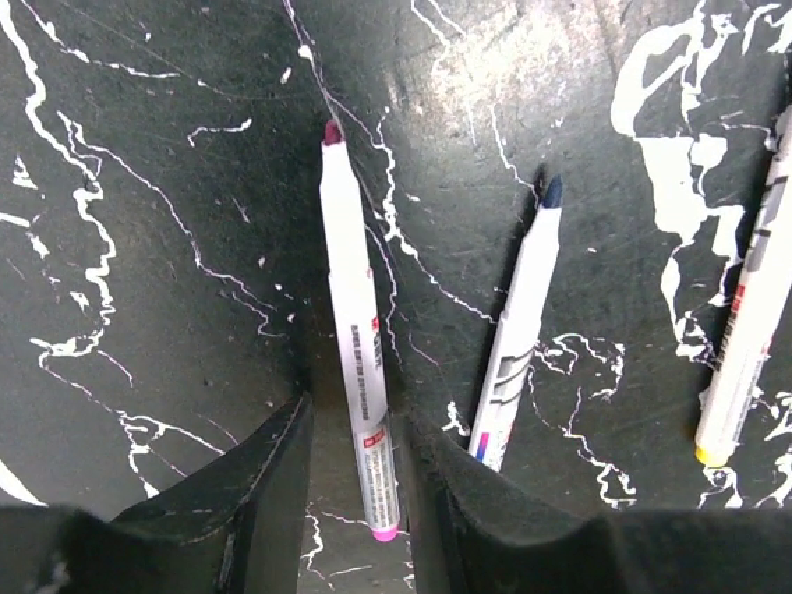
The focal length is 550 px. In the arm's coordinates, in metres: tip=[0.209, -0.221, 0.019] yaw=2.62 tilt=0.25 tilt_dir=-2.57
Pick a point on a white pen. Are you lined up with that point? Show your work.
White pen: at (520, 318)
Where the gripper would land: (354, 406)
Gap right in the picture ≈ 0.039 m
Gap up in the picture ≈ 0.030 m
Picture right, in the arm's axes = (cos(yaw), sin(yaw)) = (cos(2.62), sin(2.62)) = (-0.867, 0.498)
Picture up, in the arm's axes = (-sin(yaw), cos(yaw)) = (-0.498, -0.867)
Move = gap right * picture right + gap up * picture up = 0.039 * (-0.867, 0.498) + 0.030 * (-0.498, -0.867) = (-0.049, -0.007) m
Goal = tip + move = (0.209, -0.221) + (-0.049, -0.007) = (0.160, -0.228) m
Distance to move = sqrt((-0.049)^2 + (-0.007)^2) = 0.049 m
Lined up (within 0.02 m)? 0.049 >= 0.02, so no
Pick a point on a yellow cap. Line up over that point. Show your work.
Yellow cap: at (707, 458)
Where the gripper would land: (354, 406)
Gap right in the picture ≈ 0.110 m
Gap up in the picture ≈ -0.027 m
Picture right, in the arm's axes = (cos(yaw), sin(yaw)) = (cos(2.62), sin(2.62)) = (-0.867, 0.498)
Picture up, in the arm's axes = (-sin(yaw), cos(yaw)) = (-0.498, -0.867)
Move = gap right * picture right + gap up * picture up = 0.110 * (-0.867, 0.498) + (-0.027) * (-0.498, -0.867) = (-0.082, 0.078) m
Goal = tip + move = (0.209, -0.221) + (-0.082, 0.078) = (0.127, -0.143) m
Distance to move = sqrt((-0.082)^2 + 0.078^2) = 0.113 m
Lined up before moving (within 0.02 m)? 0.113 >= 0.02, so no
